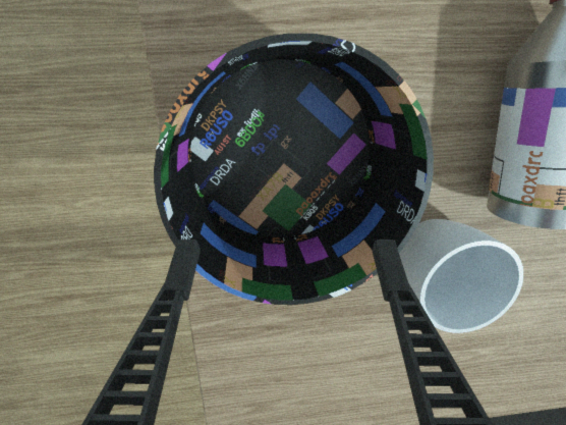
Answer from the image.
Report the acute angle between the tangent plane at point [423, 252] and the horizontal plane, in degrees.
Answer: 87
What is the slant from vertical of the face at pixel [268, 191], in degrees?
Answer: 90
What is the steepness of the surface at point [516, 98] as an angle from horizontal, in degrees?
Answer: 89
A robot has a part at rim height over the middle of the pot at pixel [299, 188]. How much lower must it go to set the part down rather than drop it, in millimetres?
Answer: 79
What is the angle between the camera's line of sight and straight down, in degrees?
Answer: 23
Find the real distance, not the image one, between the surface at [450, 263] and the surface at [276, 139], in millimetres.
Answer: 198
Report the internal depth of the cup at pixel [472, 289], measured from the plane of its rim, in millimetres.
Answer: 52
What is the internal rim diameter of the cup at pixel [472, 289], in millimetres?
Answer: 75
